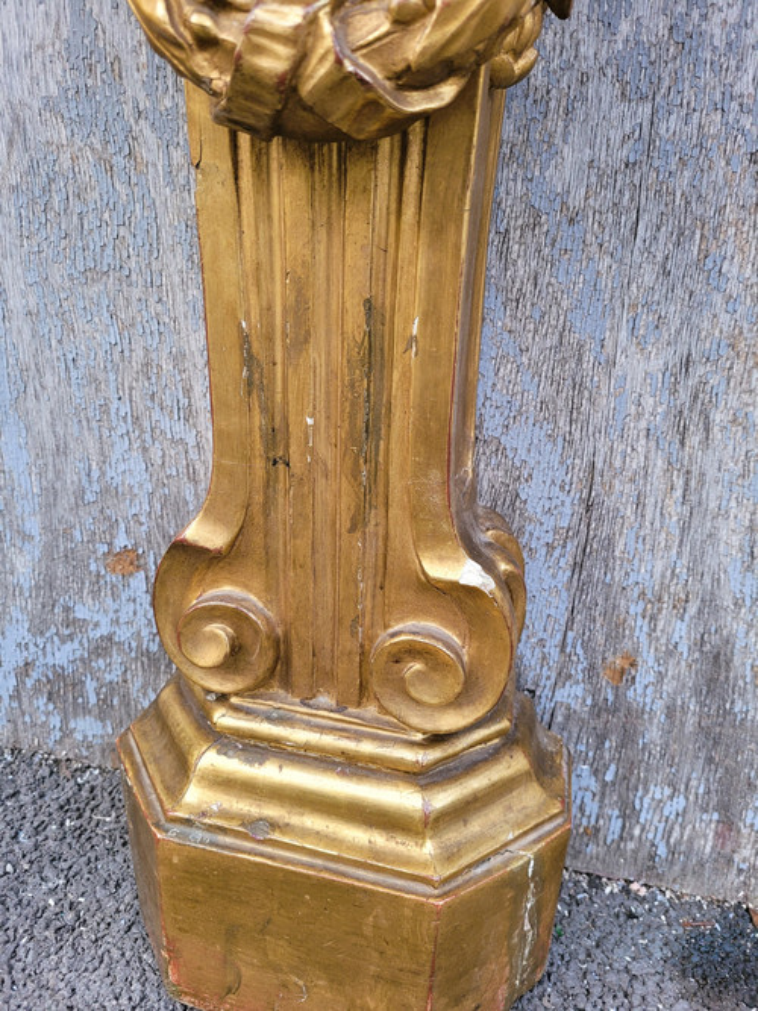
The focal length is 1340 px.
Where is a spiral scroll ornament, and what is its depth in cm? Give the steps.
Location: (426, 679)
Endpoints: (379, 638), (473, 719)
Size in pixels = sqrt((473 - 379)**2 + (719 - 638)**2) = 124 px
True size ~ 5.6 cm
Depth = focal length * true size / size in pixels = 1340 * 5.6 / 124 = 60.5 cm
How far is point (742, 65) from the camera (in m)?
0.642
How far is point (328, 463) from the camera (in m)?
0.594
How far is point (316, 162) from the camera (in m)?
0.541
